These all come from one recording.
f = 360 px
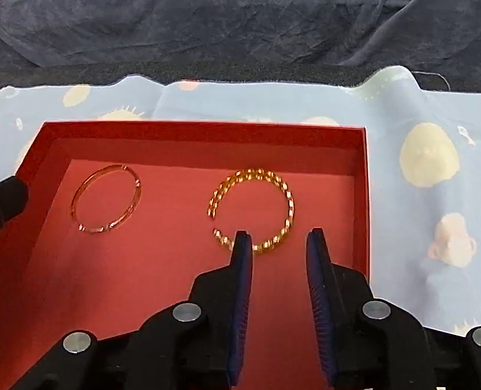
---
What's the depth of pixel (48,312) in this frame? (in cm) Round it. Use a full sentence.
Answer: Pixel (48,312) appears at a camera distance of 22 cm.
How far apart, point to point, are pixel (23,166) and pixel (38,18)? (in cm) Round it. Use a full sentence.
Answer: The straight-line distance between pixel (23,166) and pixel (38,18) is 77 cm.
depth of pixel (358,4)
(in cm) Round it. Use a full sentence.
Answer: The camera's distance to pixel (358,4) comes out to 59 cm.
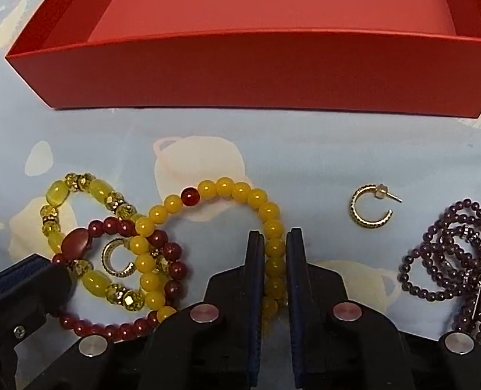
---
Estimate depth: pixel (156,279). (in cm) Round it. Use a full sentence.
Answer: Looking through the camera, pixel (156,279) is about 14 cm away.
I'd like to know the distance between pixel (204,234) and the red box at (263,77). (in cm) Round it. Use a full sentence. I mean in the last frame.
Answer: distance from pixel (204,234) to the red box at (263,77) is roughly 7 cm
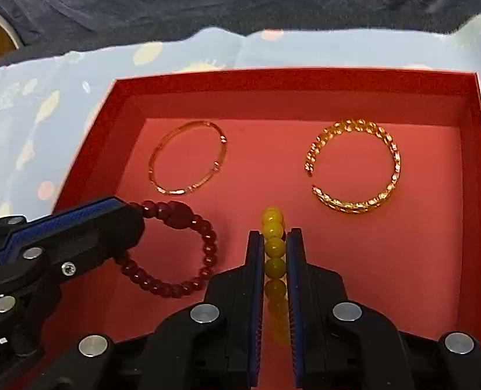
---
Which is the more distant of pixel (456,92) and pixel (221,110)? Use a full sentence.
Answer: Of the two, pixel (456,92) and pixel (221,110), the farther is pixel (221,110).
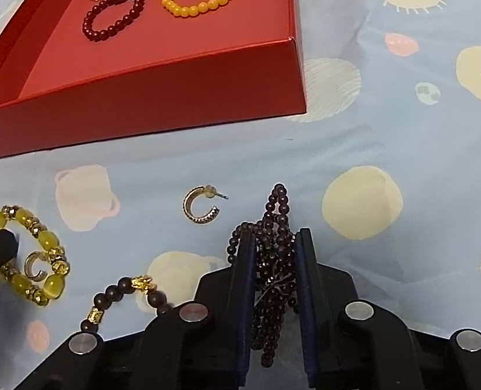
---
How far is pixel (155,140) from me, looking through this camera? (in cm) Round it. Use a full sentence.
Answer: Measured from the camera, pixel (155,140) is 19 cm away.
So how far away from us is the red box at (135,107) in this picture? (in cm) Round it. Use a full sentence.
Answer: The distance between the lens and the red box at (135,107) is 17 cm.
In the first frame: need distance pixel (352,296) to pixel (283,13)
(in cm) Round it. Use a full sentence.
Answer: Pixel (352,296) and pixel (283,13) are 68 cm apart.
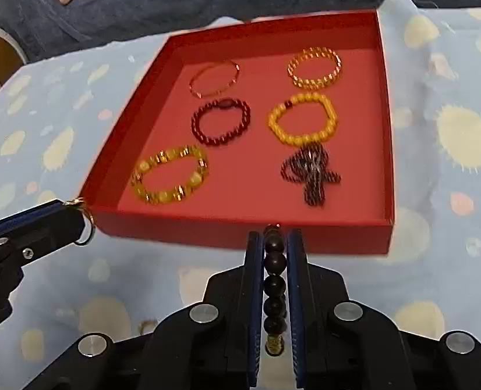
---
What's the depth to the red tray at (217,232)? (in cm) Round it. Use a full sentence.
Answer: The red tray at (217,232) is at a depth of 25 cm.
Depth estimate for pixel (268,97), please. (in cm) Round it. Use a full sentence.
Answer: The photo places pixel (268,97) at a depth of 35 cm.
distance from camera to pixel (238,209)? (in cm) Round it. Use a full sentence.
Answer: Pixel (238,209) appears at a camera distance of 29 cm.
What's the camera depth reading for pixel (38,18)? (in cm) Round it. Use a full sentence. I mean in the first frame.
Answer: Looking through the camera, pixel (38,18) is about 76 cm away.
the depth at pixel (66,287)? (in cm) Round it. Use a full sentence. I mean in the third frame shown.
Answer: Relative to the camera, pixel (66,287) sits at a depth of 22 cm.
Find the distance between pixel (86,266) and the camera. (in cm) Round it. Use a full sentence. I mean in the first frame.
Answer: Relative to the camera, pixel (86,266) sits at a depth of 24 cm.
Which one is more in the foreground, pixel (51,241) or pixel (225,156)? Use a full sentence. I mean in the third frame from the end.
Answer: Between pixel (51,241) and pixel (225,156), the lens is nearest to pixel (51,241).
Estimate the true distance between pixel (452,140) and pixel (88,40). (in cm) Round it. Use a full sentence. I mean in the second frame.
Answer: Pixel (452,140) and pixel (88,40) sit about 23 cm from each other.
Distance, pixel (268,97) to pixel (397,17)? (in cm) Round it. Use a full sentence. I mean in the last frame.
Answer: The distance from pixel (268,97) to pixel (397,17) is 19 cm.
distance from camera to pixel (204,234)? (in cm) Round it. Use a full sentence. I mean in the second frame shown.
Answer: Pixel (204,234) sits 15 cm from the camera.
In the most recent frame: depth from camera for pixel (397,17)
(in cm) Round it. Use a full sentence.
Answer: The z-distance from the camera to pixel (397,17) is 35 cm.
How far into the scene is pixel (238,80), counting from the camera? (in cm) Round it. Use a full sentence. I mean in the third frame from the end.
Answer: The range from the camera to pixel (238,80) is 21 cm.
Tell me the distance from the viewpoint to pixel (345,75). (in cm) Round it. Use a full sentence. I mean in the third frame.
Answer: From the lens, pixel (345,75) is about 18 cm away.
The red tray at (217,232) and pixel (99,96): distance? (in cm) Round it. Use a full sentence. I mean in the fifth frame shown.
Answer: Measured point to point, the red tray at (217,232) and pixel (99,96) are 31 cm apart.
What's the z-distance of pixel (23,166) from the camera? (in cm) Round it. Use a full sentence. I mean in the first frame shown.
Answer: The photo places pixel (23,166) at a depth of 24 cm.
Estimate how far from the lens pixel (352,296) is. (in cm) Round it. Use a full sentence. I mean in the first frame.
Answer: From the lens, pixel (352,296) is about 9 cm away.
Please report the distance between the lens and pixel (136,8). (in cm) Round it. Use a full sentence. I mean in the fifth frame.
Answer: From the look of it, pixel (136,8) is 92 cm from the camera.
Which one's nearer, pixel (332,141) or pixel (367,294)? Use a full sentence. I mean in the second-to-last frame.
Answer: Of pixel (367,294) and pixel (332,141), the one nearer the lens is pixel (367,294).
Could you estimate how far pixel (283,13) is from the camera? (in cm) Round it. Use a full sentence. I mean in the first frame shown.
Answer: From the lens, pixel (283,13) is about 64 cm away.
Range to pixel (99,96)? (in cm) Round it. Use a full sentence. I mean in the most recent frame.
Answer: The camera's distance to pixel (99,96) comes out to 45 cm.
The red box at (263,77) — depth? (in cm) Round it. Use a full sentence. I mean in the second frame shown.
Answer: The red box at (263,77) is at a depth of 14 cm.
